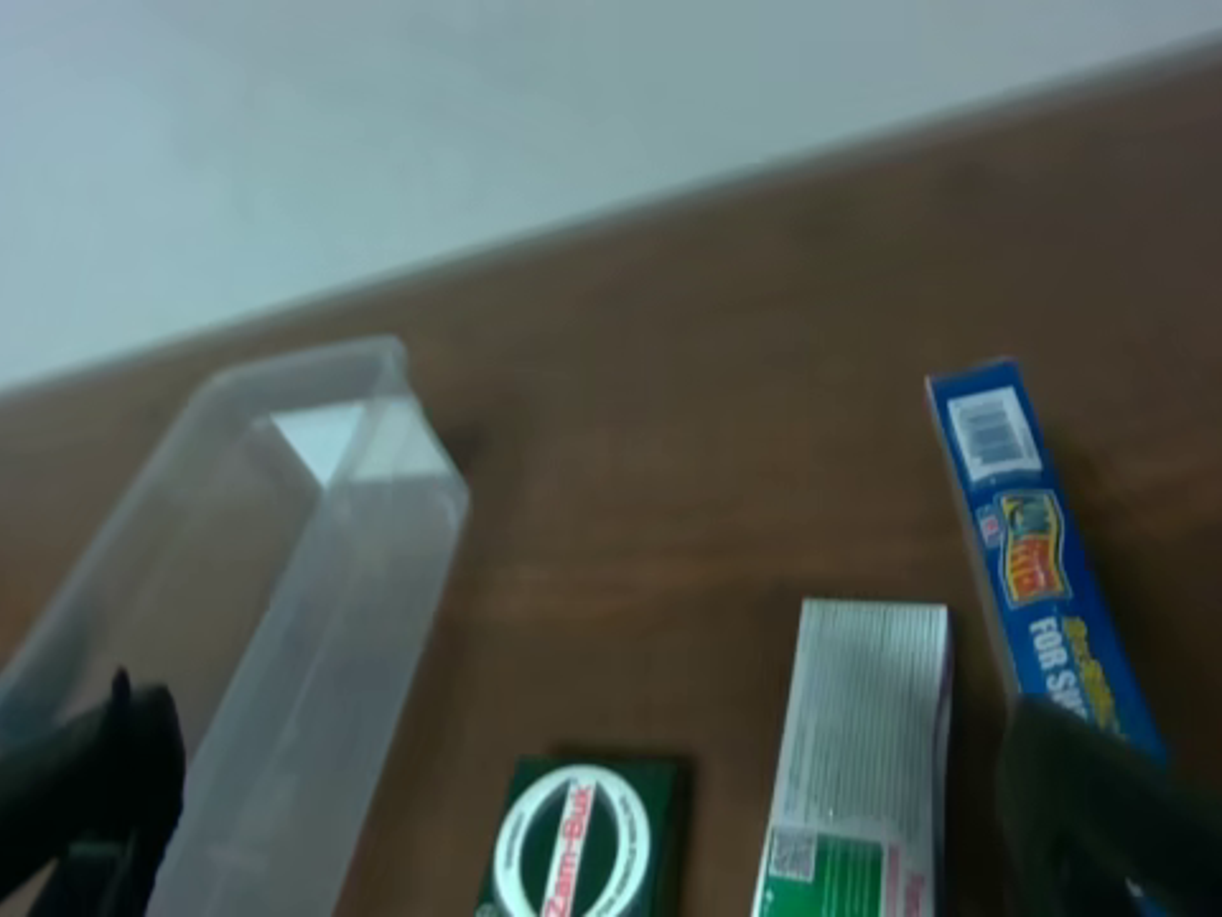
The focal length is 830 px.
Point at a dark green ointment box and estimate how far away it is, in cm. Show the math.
Position in the image: (591, 826)
Edges: (497, 836), (683, 836)
Apparent size = 683 - 497 = 186 px
Actual size ≈ 6.3 cm
Depth = focal length * actual size / apparent size = 830 * 6.3 / 186 = 28.1 cm
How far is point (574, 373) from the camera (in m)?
0.50
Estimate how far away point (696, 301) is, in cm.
50.1
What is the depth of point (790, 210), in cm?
53.4
